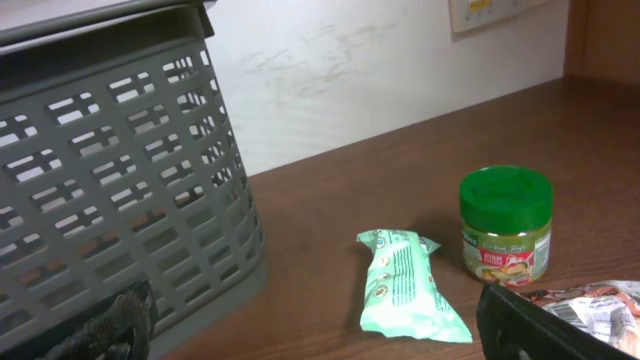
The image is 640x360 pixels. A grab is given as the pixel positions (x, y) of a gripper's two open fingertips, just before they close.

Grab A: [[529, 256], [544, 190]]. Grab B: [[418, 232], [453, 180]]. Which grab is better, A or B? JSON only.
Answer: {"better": "A", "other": "misses"}

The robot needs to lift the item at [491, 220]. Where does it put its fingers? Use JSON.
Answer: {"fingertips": [[447, 212], [568, 217]]}

